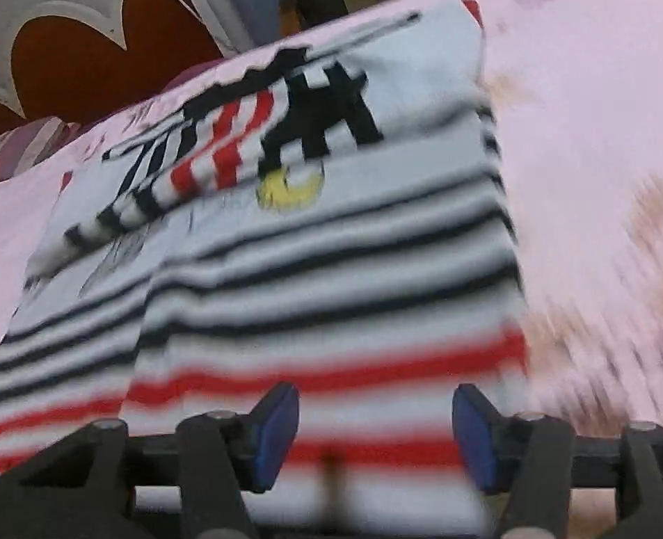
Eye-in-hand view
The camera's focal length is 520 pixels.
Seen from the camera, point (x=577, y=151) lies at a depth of 24cm.
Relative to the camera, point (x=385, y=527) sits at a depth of 16cm.
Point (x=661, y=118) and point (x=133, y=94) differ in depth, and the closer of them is point (x=661, y=118).
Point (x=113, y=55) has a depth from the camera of 177cm.
